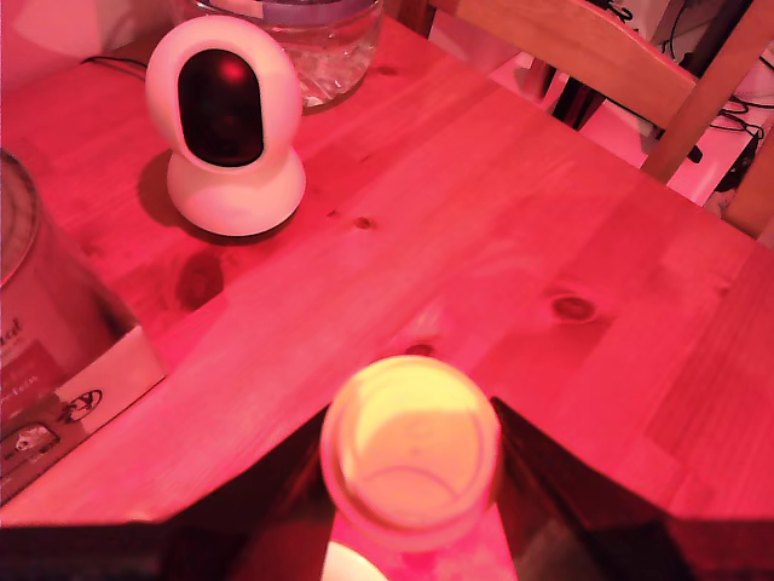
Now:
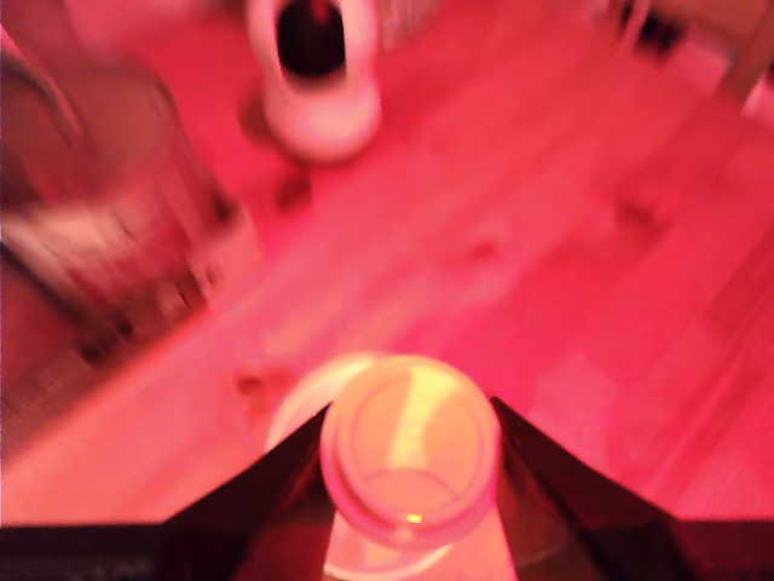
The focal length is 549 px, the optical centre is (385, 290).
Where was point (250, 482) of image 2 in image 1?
on the gripper
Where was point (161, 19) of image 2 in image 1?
[50, 64]
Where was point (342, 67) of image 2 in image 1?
[259, 139]
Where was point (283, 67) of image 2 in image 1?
[188, 139]
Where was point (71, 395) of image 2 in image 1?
out of view
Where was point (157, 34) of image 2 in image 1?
[45, 80]
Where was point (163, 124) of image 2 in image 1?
[16, 224]
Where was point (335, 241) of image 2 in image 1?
[248, 338]
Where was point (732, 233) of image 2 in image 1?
[673, 329]
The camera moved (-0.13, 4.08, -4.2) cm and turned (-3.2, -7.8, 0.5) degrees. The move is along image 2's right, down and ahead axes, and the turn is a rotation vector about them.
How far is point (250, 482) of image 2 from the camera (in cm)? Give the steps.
Same point in image 1: it moves with the camera, so can't triangulate
Estimated depth ≈ 9.3 cm
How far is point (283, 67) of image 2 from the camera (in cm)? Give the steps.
Same point in image 1: (188, 139)
Lens distortion: small
Corrected for the turn = (188, 139) rotated by (3.2, 7.8, -0.5) degrees = (265, 113)
Shift in y = 113 - 67 = 46 px
Pixels from centre = 113 - 290 = -177 px
Depth = (focal length × move down - pixels from centre × move ahead) / shift = (549 × 4.08 - (-177) × (-4.2)) / 46 = (2239.92 - 743.4) / 46 = 1496.52 / 46 = 32.5 cm
